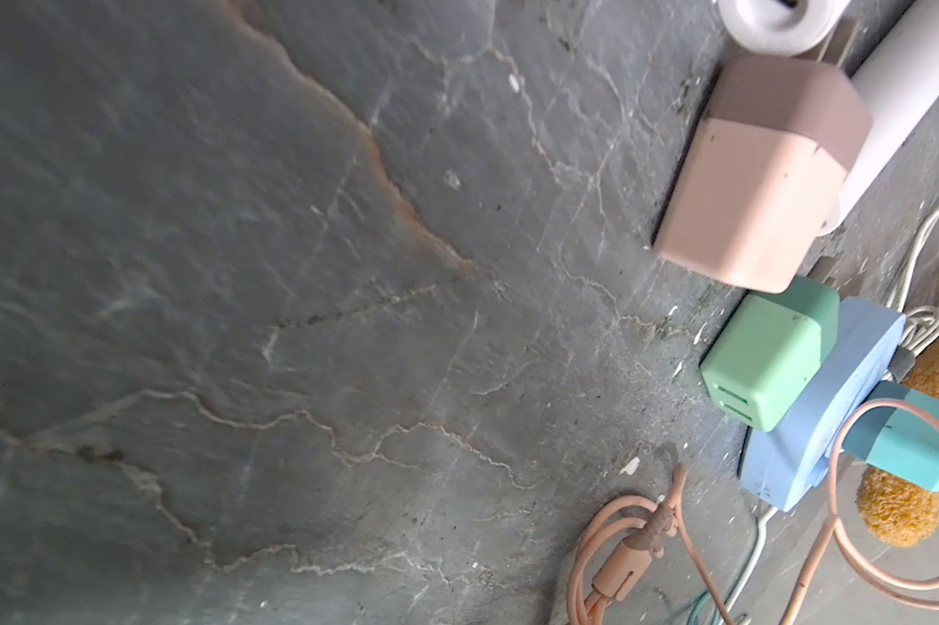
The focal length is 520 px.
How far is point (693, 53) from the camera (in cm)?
11.7
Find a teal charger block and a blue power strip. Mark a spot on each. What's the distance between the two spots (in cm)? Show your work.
Teal charger block: at (778, 337), depth ≈ 18.2 cm
Blue power strip: at (783, 467), depth ≈ 26.9 cm
Offset in the image plane ≈ 8.0 cm
Depth offset = 26.9 − 18.2 = 8.7 cm
Straight-line distance = √(offset in the image plane² + depth offset²) = √(8.0² + 8.7²) = 11.8 cm
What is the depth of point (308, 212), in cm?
7.7
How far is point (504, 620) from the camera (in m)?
0.185
